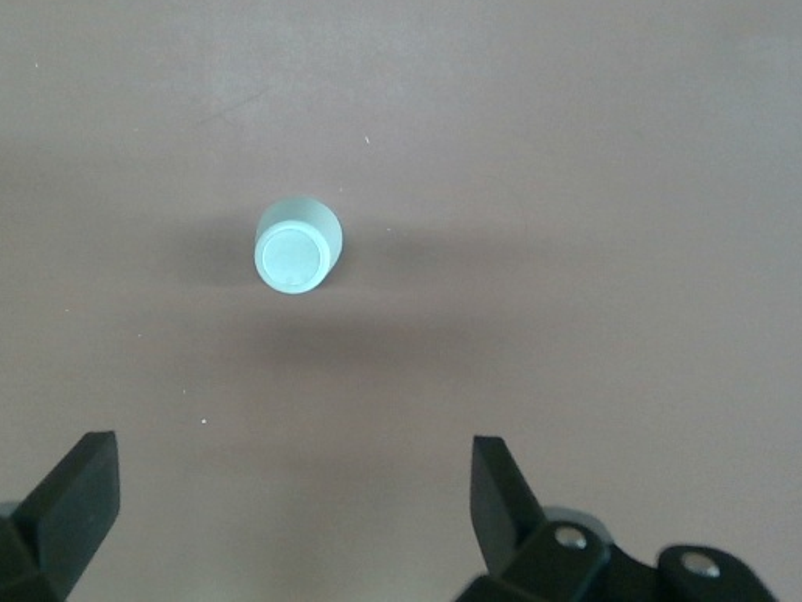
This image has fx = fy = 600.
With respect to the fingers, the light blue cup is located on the left.
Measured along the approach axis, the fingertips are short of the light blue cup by 286 millimetres.
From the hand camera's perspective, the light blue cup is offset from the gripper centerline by 20 millimetres up.
